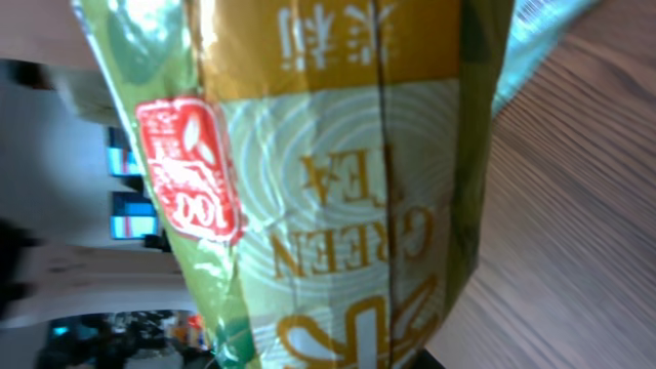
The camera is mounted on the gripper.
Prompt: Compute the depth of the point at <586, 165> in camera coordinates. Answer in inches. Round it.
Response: 8 inches.

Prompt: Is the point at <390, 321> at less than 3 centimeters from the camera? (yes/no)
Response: No

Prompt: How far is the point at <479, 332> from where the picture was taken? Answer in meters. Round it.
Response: I'd estimate 0.28 meters.

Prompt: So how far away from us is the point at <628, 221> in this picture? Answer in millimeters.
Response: It's about 194 millimeters away.

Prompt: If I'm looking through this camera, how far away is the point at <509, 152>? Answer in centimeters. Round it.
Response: Around 26 centimeters.

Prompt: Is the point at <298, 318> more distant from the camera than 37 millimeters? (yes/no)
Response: Yes

